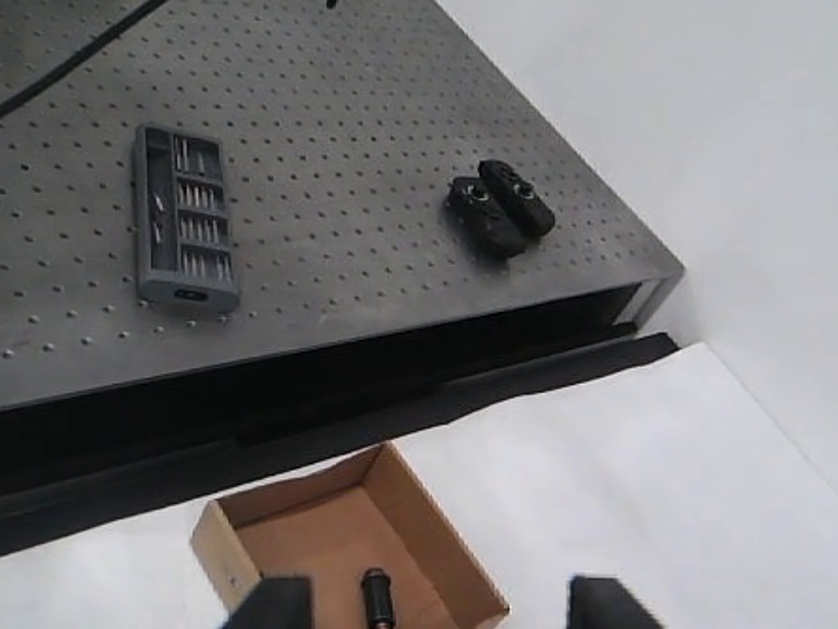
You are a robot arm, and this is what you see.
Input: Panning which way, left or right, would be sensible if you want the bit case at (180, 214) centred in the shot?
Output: left
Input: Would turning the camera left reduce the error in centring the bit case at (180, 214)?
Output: yes
